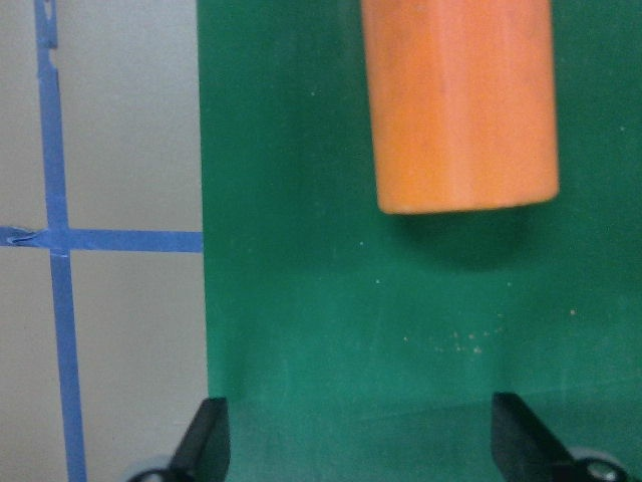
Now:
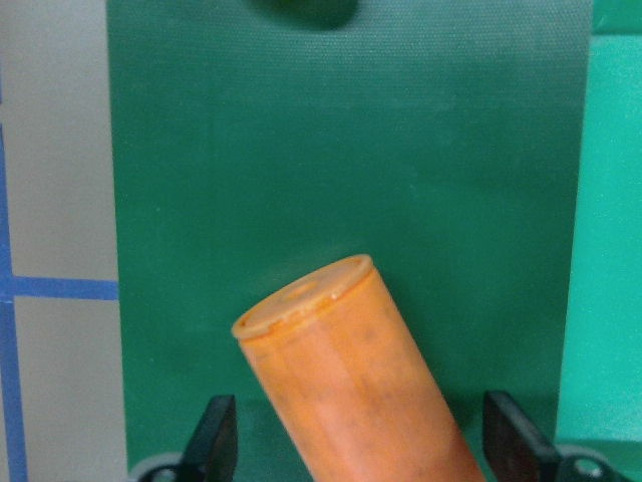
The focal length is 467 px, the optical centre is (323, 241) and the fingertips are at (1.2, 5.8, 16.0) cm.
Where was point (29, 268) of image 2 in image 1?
[86, 220]
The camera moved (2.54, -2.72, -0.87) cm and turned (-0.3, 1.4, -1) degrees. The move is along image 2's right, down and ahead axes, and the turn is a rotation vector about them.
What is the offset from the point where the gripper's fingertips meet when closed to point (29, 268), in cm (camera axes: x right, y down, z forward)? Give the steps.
Same point in image 1: (86, 220)
Lens distortion: small
Corrected for the turn = (86, 220) rotated by (0.3, -1.4, 1) degrees = (72, 213)
Disparity in y = 213 - 268 = -55 px
Pixels from centre = 213 - 241 = -28 px
Depth = (focal length * move down - pixels from centre * move ahead) / disparity = (467 * (-2.72) - (-28) * (-0.87)) / (-55) = (-1270.24 - 24.36) / (-55) = -1294.6 / (-55) = 23.5 cm
Right of the camera = (x - centre x) * depth / focal length = (29 - 323) * 23.5 / 467 = -14.8 cm
Down from the camera = (y - centre y) * depth / focal length = (268 - 241) * 23.5 / 467 = 1.4 cm
From the fingertips = (right, down, depth) - fingertips = (-14.8, 1.4, 23.5) - (1.2, 5.8, 16.0) = (-16.0, -4.4, 7.5) cm
If I closed now, would that point be between the fingertips? no
